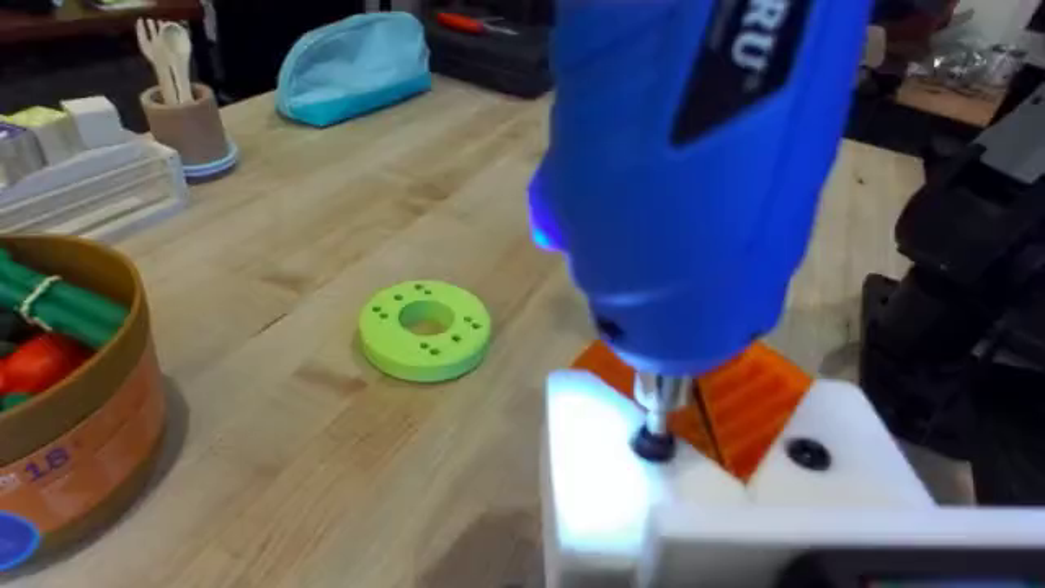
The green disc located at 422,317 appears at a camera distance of forty-two centimetres.
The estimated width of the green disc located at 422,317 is nine centimetres.
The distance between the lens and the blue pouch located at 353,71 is sixty-nine centimetres.
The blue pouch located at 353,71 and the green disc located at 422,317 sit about forty centimetres from each other.
